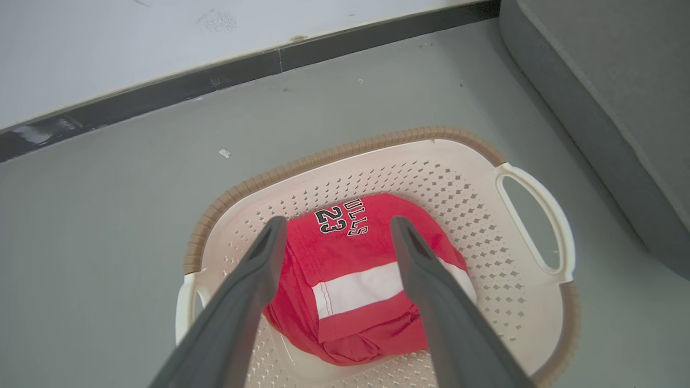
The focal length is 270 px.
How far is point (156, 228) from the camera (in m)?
0.336
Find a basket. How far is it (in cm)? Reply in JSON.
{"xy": [485, 216], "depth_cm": 27.5}
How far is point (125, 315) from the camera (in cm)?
30.0
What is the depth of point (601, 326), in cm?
35.9
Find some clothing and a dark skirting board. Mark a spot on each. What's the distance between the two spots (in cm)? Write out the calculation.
Clothing: at (345, 253), depth ≈ 30.6 cm
Dark skirting board: at (242, 70), depth ≈ 40.2 cm
Gap in the image plane ≈ 29.7 cm
Depth gap = 40.2 - 30.6 = 9.6 cm
Distance = sqrt(gap in the image plane^2 + depth gap^2) = sqrt(29.7^2 + 9.6^2) = 31.2 cm
